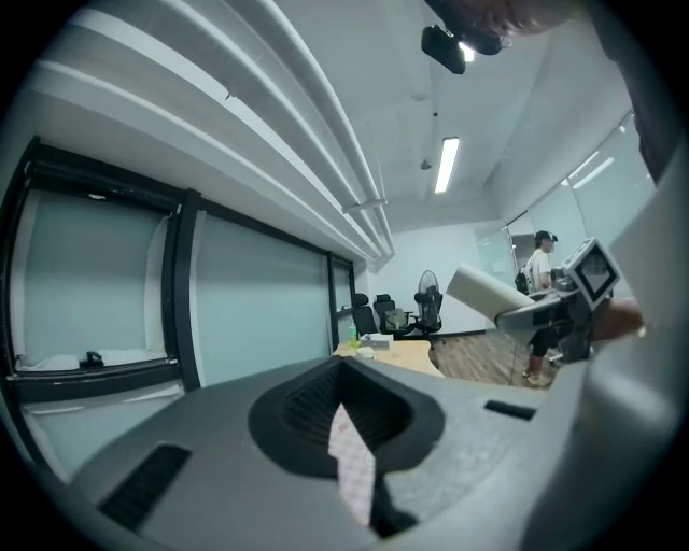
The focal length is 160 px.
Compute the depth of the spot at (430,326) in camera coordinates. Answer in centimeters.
That's 265.7 centimeters.

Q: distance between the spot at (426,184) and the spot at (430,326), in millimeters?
I'd say 2871 millimeters.

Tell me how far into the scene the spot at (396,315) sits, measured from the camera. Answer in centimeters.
I'd say 291.3 centimeters.

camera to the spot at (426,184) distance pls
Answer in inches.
Close to 116.8 inches.

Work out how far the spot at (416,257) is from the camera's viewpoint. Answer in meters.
3.511 meters from the camera.

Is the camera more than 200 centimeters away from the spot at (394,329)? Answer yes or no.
Yes

